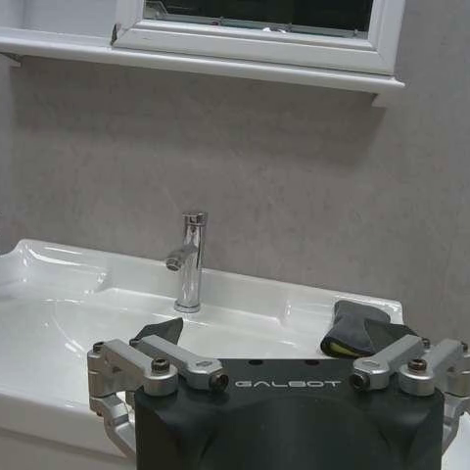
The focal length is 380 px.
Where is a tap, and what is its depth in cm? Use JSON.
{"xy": [196, 220], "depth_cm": 68.3}
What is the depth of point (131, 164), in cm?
78.9
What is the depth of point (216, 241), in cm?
78.2
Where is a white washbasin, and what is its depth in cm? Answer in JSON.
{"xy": [18, 347], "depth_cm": 59.3}
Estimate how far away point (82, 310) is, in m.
0.69
